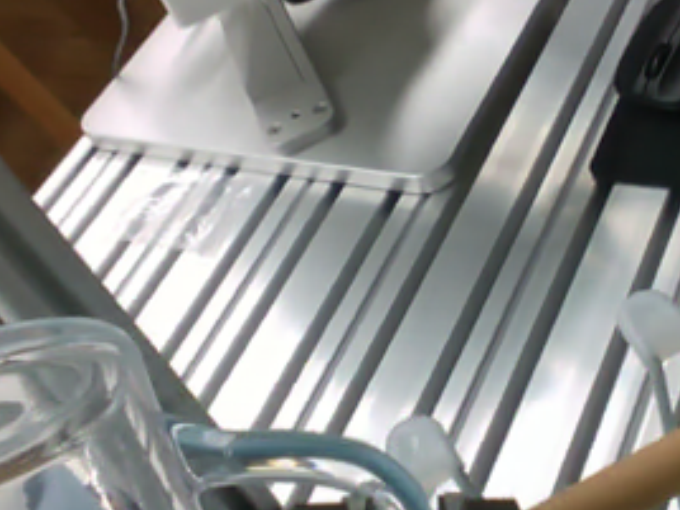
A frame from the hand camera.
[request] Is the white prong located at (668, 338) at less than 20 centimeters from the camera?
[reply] No
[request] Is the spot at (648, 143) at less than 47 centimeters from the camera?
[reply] No
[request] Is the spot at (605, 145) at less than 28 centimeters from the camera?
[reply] No
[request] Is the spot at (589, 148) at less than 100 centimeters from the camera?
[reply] Yes
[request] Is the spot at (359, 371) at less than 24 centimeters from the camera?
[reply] No
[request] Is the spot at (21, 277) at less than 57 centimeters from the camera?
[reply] Yes
